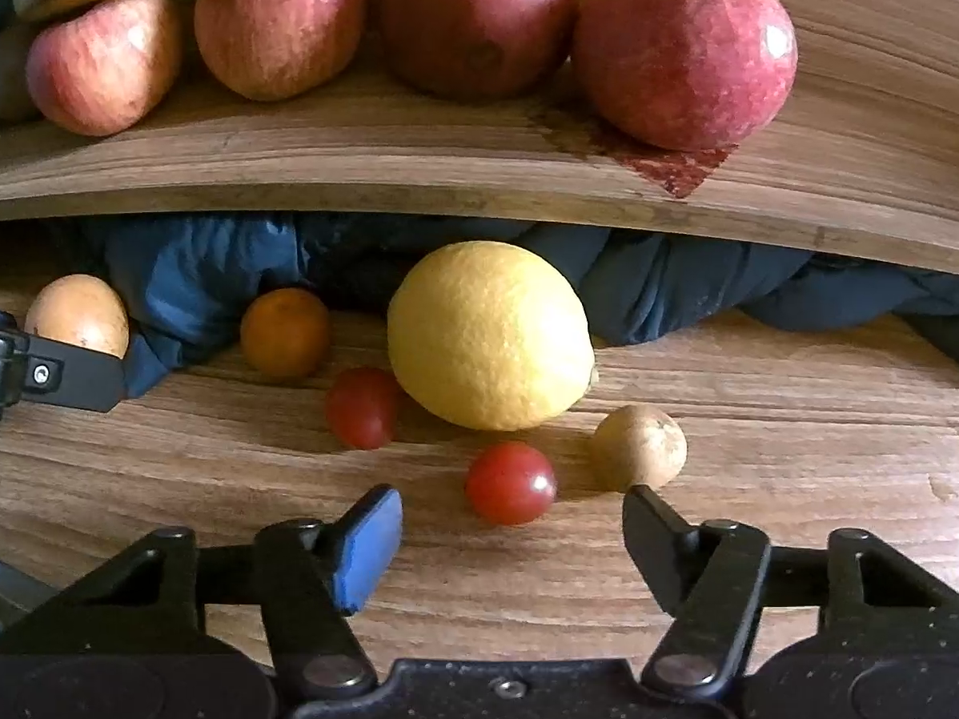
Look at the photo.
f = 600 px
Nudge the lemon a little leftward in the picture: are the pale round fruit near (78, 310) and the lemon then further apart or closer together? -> closer together
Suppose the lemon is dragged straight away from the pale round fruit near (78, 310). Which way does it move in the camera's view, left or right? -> right
